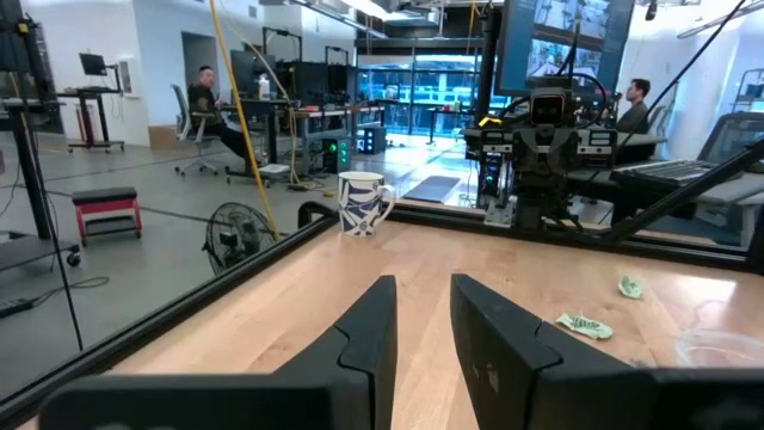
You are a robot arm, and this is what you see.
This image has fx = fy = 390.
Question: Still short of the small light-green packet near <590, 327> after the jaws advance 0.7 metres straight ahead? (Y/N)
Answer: N

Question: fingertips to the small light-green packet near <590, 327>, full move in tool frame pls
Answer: 22.1 centimetres to the right; 20.9 centimetres down; 27.1 centimetres forward

